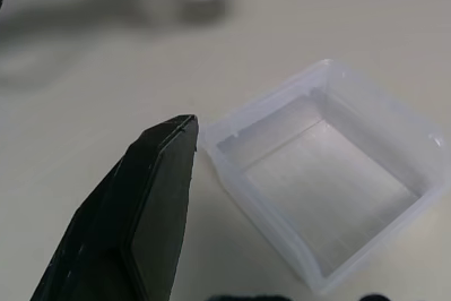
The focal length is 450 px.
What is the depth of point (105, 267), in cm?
7.5
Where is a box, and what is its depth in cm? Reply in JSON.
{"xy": [326, 174], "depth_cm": 28.3}
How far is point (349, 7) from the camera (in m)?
0.420
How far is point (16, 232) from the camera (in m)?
0.257
